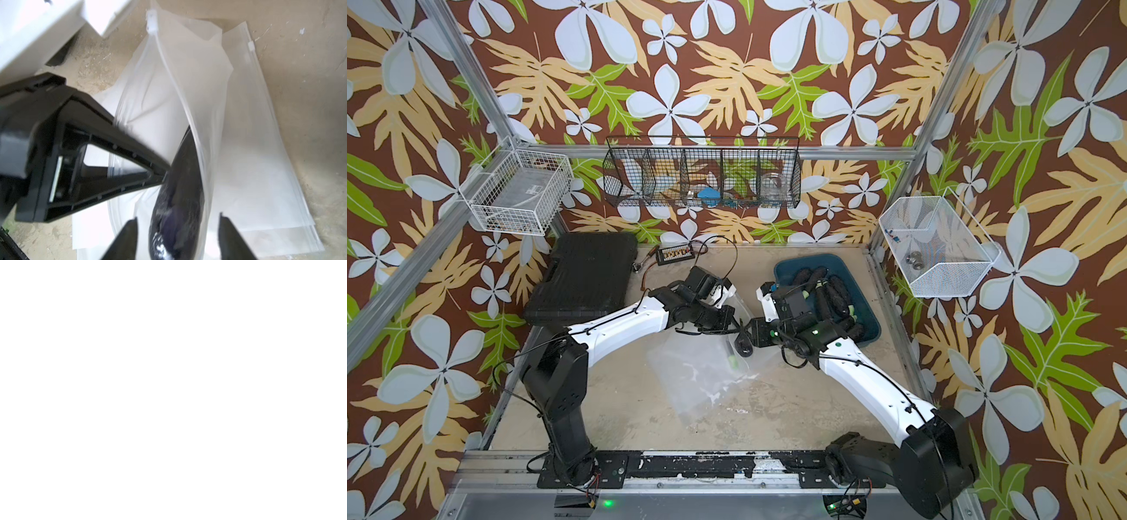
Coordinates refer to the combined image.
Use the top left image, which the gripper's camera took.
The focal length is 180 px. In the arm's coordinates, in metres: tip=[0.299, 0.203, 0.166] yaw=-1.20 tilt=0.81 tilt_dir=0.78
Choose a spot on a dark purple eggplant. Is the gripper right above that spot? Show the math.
Dark purple eggplant: at (171, 245)
Spot straight below the gripper: (188, 222)
Offset right in the picture ≈ -0.008 m
Offset up in the picture ≈ -0.011 m
Picture right, in the arm's axes = (cos(yaw), sin(yaw)) = (cos(-1.20), sin(-1.20)) = (0.362, -0.932)
Picture up, in the arm's axes = (-sin(yaw), cos(yaw)) = (0.932, 0.362)
Move = offset right × picture right + offset up × picture up = -0.008 × (0.362, -0.932) + (-0.011) × (0.932, 0.362) = (-0.013, 0.003) m
New position = tip + move = (0.299, 0.203) + (-0.013, 0.003) = (0.286, 0.206) m
Length of the move = √((-0.013)² + 0.003²) = 0.013 m
Lined up (within 0.02 m)? 0.013 < 0.02, so yes
